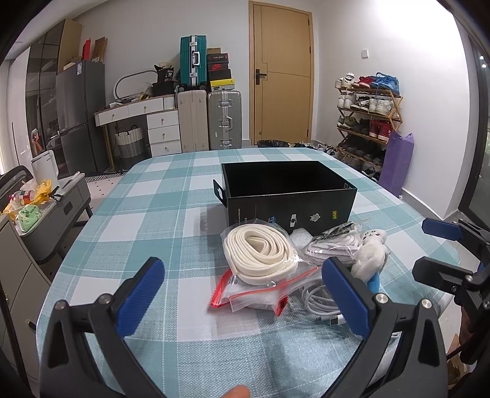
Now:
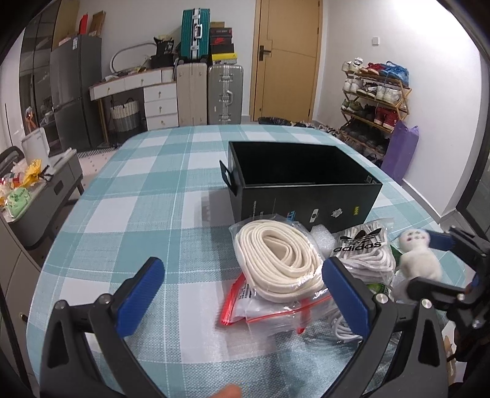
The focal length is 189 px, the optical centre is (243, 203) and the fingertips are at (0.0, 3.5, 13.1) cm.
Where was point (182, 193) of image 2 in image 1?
[184, 209]
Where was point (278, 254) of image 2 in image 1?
[257, 248]
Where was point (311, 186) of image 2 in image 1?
[287, 194]
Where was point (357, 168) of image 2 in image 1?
[335, 179]
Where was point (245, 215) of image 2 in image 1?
[232, 221]
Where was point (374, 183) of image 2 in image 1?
[349, 188]
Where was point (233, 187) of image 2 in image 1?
[224, 201]
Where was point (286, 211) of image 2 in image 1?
[267, 217]
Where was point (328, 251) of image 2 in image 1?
[306, 247]
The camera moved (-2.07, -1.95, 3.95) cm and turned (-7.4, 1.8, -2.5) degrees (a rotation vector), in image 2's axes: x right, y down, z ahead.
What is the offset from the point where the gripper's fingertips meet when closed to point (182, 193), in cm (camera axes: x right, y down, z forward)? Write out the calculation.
Same point in image 1: (184, 209)
Lens distortion: small
Corrected for the turn = (184, 209) rotated by (7.4, -1.8, 2.5) degrees = (177, 182)
Disparity in y = 182 - 193 = -11 px
Pixels from centre = 182 - 203 = -21 px
Depth = (focal length * move down - pixels from centre * move ahead) / disparity = (189 * (-1.95) - (-21) * 3.95) / (-11) = (-368.55 - (-82.95)) / (-11) = -285.6 / (-11) = 26.0 cm
Right of the camera: about -8.7 cm
Down from the camera: about -1.5 cm
From the fingertips = (right, down, depth) - fingertips = (-8.7, -1.5, 26.0) - (0.0, 3.5, 13.1) = (-8.7, -5.0, 12.9) cm
If I closed now, would that point be between the fingertips? no
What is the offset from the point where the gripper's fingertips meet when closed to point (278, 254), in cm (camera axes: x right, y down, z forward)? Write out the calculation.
Same point in image 1: (257, 248)
Lens distortion: small
Corrected for the turn = (257, 248) rotated by (7.4, -1.8, 2.5) degrees = (249, 223)
Disparity in y = 223 - 254 = -31 px
Pixels from centre = 223 - 203 = 20 px
Depth = (focal length * move down - pixels from centre * move ahead) / disparity = (189 * (-1.95) - 20 * 3.95) / (-31) = (-368.55 - 79) / (-31) = -447.55 / (-31) = 14.4 cm
Right of the camera: about 2.8 cm
Down from the camera: about 4.1 cm
From the fingertips = (right, down, depth) - fingertips = (2.8, 4.1, 14.4) - (0.0, 3.5, 13.1) = (2.8, 0.6, 1.3) cm
If I closed now, would that point be between the fingertips? maybe
